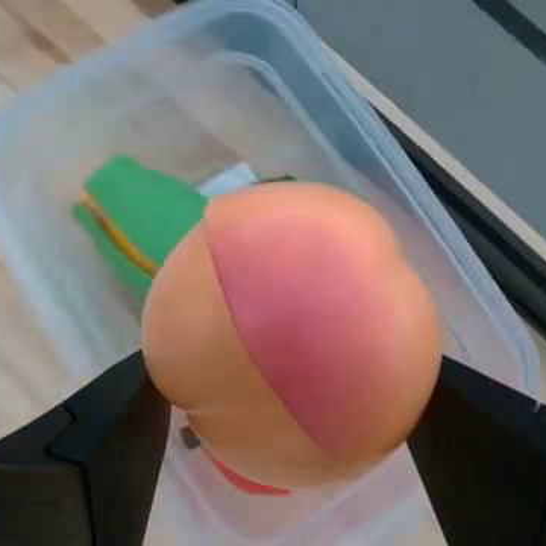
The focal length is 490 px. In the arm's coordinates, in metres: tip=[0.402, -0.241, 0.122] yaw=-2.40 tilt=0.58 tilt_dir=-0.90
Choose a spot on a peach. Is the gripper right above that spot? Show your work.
Peach: pixel (291, 328)
Spot straight below the gripper: (292, 361)
Gap right in the picture: about -0.005 m
Gap up in the picture: about 0.003 m
Picture right, in the arm's axes = (cos(yaw), sin(yaw)) = (cos(-2.40), sin(-2.40)) = (-0.737, -0.675)
Picture up, in the arm's axes = (-sin(yaw), cos(yaw)) = (0.675, -0.737)
Move = gap right * picture right + gap up * picture up = -0.005 * (-0.737, -0.675) + 0.003 * (0.675, -0.737) = (0.006, 0.001) m
Target = tip + move = (0.402, -0.241) + (0.006, 0.001) = (0.408, -0.240) m
Length of the move = sqrt(0.006^2 + 0.001^2) = 0.006 m
Lined up (within 0.02 m)? 0.006 < 0.02, so yes
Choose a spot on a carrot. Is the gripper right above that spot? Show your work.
Carrot: pixel (140, 223)
Spot straight below the gripper: (292, 361)
Gap right in the picture: about -0.048 m
Gap up in the picture: about 0.057 m
Picture right, in the arm's axes = (cos(yaw), sin(yaw)) = (cos(-2.40), sin(-2.40)) = (-0.737, -0.675)
Picture up, in the arm's axes = (-sin(yaw), cos(yaw)) = (0.675, -0.737)
Move = gap right * picture right + gap up * picture up = -0.048 * (-0.737, -0.675) + 0.057 * (0.675, -0.737) = (0.074, -0.010) m
Target = tip + move = (0.402, -0.241) + (0.074, -0.010) = (0.476, -0.251) m
Length of the move = sqrt(0.074^2 + (-0.010)^2) = 0.075 m
Lined up (within 0.02 m)? 0.075 >= 0.02, so no
